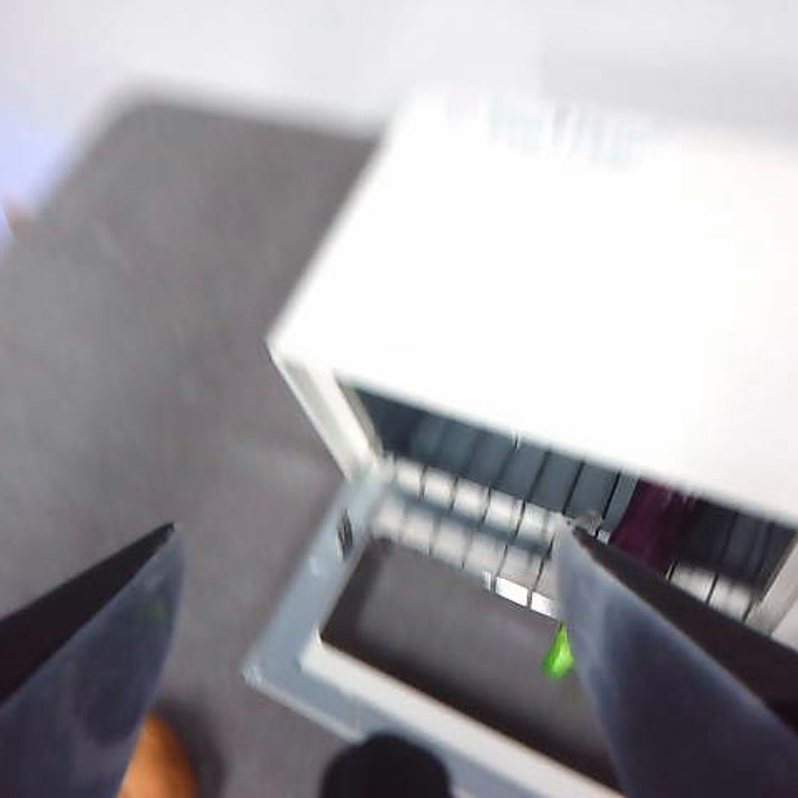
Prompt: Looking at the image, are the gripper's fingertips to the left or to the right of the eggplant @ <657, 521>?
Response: Left.

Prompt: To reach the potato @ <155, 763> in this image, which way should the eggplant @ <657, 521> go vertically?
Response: Down.

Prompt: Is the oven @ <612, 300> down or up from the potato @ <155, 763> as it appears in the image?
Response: Up.

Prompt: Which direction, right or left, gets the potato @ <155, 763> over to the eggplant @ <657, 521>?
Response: Right.

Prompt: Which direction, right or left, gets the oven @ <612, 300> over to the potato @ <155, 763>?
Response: Left.

